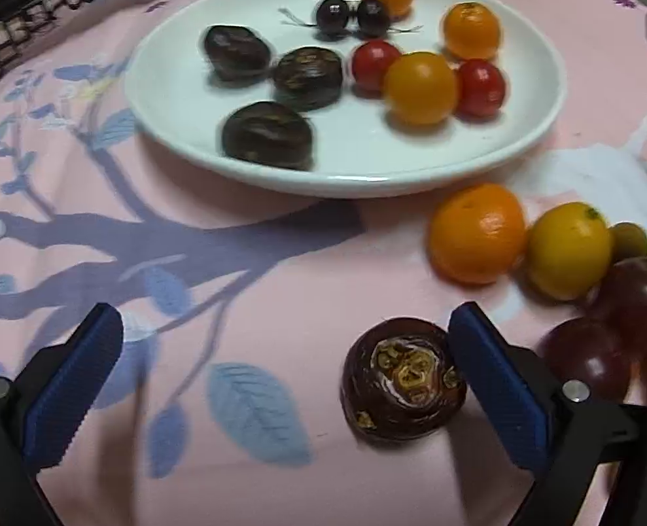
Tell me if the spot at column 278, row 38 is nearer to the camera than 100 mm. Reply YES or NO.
NO.
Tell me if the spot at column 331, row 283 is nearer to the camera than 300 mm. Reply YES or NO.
YES.
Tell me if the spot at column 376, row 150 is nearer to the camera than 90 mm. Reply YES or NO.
NO.
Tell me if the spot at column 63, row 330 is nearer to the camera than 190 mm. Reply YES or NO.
YES.
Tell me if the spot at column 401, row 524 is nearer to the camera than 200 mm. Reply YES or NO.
YES.
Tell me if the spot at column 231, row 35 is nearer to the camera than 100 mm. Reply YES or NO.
NO.
